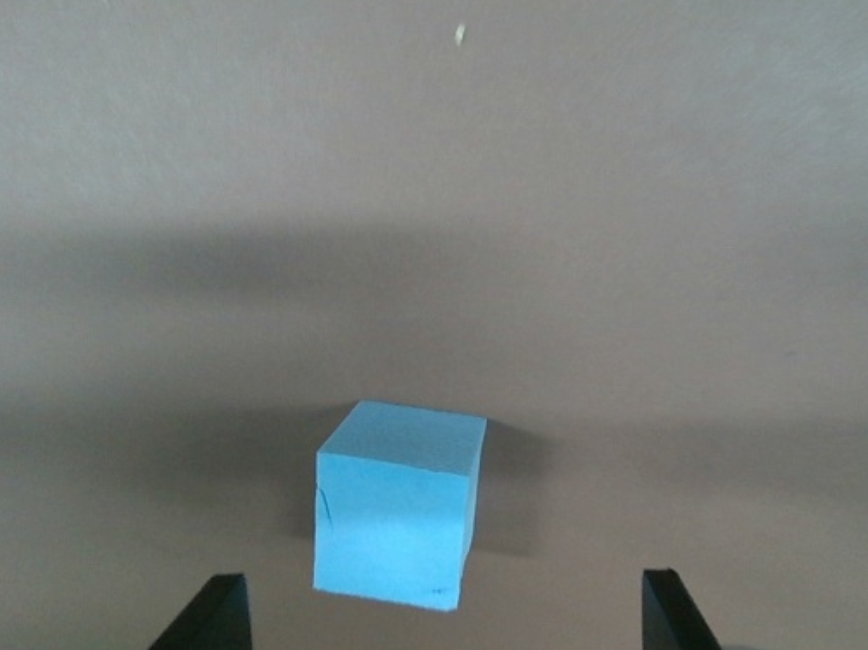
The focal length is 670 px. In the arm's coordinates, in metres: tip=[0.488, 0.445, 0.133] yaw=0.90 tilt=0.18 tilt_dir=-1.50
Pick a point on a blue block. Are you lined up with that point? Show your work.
Blue block: pixel (396, 464)
Where the gripper would land: (506, 400)
Gap right in the picture ≈ -0.033 m
Gap up in the picture ≈ -0.002 m
Picture right, in the arm's axes = (cos(yaw), sin(yaw)) = (cos(0.90), sin(0.90)) = (0.622, 0.783)
Picture up, in the arm's axes = (-sin(yaw), cos(yaw)) = (-0.783, 0.622)
Move = gap right × picture right + gap up × picture up = -0.033 × (0.622, 0.783) + (-0.002) × (-0.783, 0.622) = (-0.019, -0.027) m
New position = tip + move = (0.488, 0.445) + (-0.019, -0.027) = (0.469, 0.418) m
Length of the move = √((-0.019)² + (-0.027)²) = 0.033 m
Lined up (within 0.02 m)? 0.033 ≥ 0.02, so no
